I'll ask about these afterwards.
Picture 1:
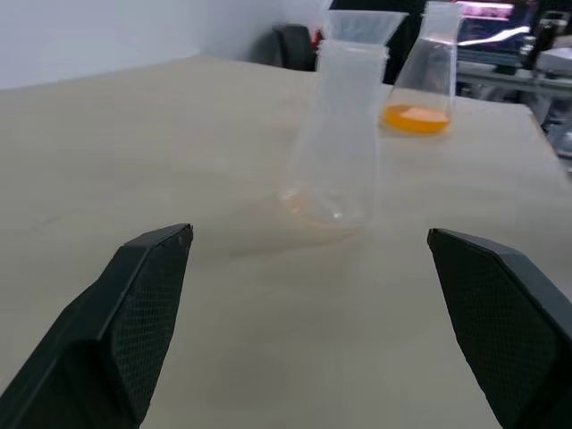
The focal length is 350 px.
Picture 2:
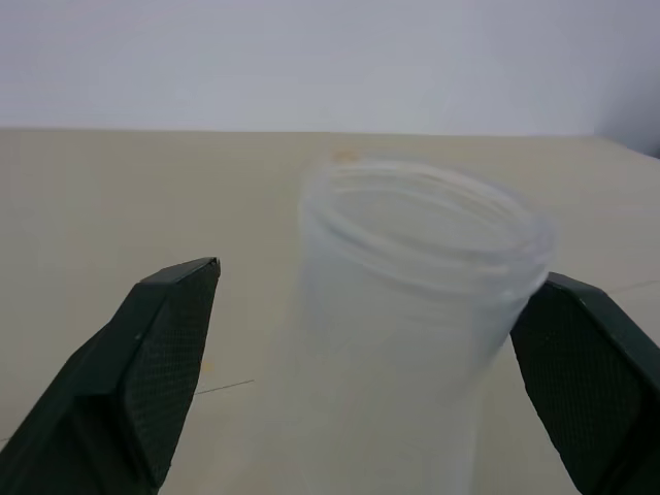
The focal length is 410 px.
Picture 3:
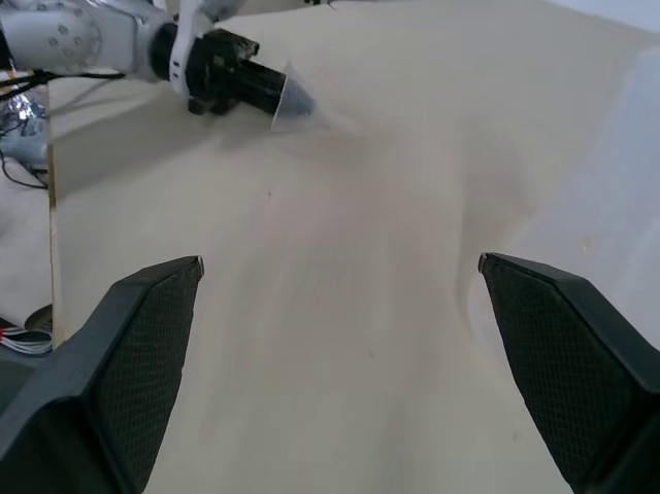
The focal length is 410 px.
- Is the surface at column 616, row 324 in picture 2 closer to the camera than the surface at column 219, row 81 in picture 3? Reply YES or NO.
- YES
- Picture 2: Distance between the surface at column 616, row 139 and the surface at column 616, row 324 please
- 98.1cm
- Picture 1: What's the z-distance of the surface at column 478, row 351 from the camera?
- 7.5cm
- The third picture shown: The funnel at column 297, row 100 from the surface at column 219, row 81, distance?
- 6.3cm
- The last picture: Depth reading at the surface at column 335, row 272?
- 22.8cm
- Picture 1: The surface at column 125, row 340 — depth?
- 6.1cm
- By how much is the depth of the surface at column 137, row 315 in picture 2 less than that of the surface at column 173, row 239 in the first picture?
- 2.3cm
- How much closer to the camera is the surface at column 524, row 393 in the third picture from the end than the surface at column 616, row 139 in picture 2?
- 77.7cm
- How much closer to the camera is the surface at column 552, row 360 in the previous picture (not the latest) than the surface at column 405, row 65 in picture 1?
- 36.4cm
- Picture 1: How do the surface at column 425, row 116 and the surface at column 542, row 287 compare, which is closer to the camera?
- the surface at column 542, row 287
